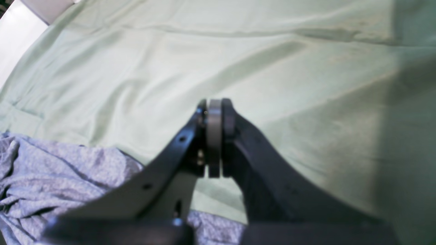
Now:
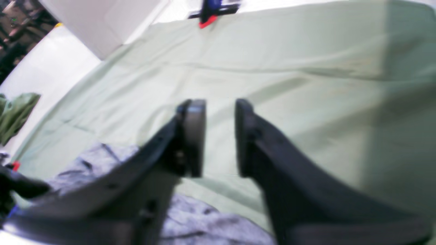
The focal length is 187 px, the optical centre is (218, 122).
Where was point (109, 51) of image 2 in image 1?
[57, 12]
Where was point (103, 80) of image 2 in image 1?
[51, 49]
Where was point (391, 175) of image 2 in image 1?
[406, 162]
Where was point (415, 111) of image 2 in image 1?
[434, 82]
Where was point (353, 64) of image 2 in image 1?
[361, 24]
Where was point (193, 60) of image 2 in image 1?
[163, 21]
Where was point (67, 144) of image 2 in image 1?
[12, 132]
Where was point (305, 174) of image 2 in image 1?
on the gripper
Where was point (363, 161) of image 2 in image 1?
[374, 146]
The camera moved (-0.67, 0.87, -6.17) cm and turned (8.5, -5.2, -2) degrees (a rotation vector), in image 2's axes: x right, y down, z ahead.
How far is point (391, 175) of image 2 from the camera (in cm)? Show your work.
Same point in image 1: (406, 162)
Lens distortion: small
Corrected for the turn = (406, 162) rotated by (-8.5, 5.2, 2) degrees = (453, 206)
Parallax in x = 453 - 391 = 62 px
Pixels from centre = 453 - 218 = 235 px
Depth = (focal length * move right - pixels from centre * move ahead) / parallax = (187 * (-0.67) - 235 * (-6.17)) / 62 = (-125.29 - (-1449.95)) / 62 = 1324.66 / 62 = 21.4 cm
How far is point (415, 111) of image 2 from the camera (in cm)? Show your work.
Same point in image 1: (434, 82)
Lens distortion: too large to triangulate
Estimated depth: about 23.9 cm
